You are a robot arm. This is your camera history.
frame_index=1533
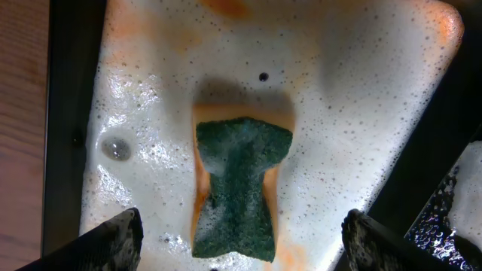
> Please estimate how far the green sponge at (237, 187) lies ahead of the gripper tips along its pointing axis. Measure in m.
~0.036 m.
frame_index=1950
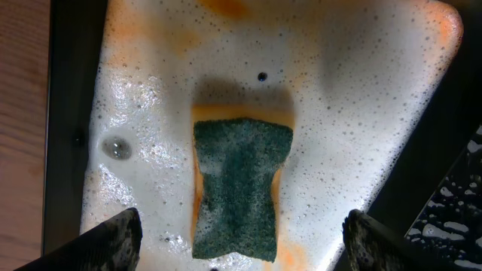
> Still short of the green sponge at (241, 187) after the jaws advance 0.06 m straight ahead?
No.
